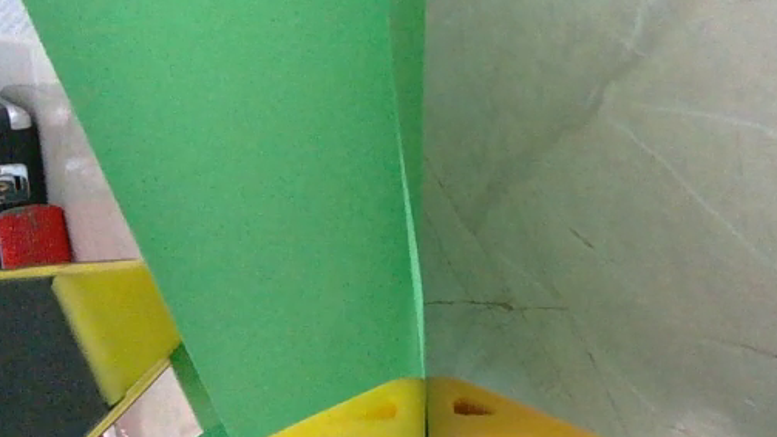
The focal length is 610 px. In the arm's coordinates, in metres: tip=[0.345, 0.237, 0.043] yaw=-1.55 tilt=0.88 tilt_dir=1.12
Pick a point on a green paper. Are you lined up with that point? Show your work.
Green paper: pixel (218, 44)
Spot straight below the gripper: (546, 358)
Gap right in the image ~ -0.061 m
Gap up in the image ~ 0.061 m
Image right, in the arm's axes = (cos(yaw), sin(yaw)) = (cos(-1.55), sin(-1.55)) = (0.021, -1.000)
Image up, in the arm's axes = (-sin(yaw), cos(yaw)) = (1.000, 0.021)
Move = gap right * image right + gap up * image up = -0.061 * (0.021, -1.000) + 0.061 * (1.000, 0.021) = (0.060, 0.062) m
New position = tip + move = (0.345, 0.237) + (0.060, 0.062) = (0.405, 0.299) m
Length of the move = sqrt(0.060**2 + 0.062**2) = 0.086 m
Lined up (within 0.02 m)? 0.086 >= 0.02, so no
